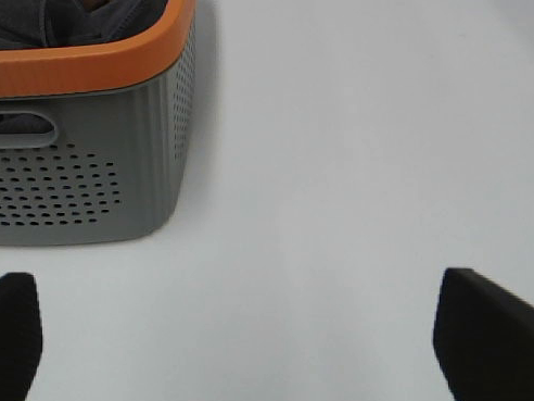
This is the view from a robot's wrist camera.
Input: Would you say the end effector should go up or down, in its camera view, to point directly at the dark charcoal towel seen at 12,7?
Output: up
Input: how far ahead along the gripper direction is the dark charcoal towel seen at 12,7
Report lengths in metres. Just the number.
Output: 0.357
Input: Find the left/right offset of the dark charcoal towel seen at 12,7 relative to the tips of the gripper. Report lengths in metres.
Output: left: 0.178
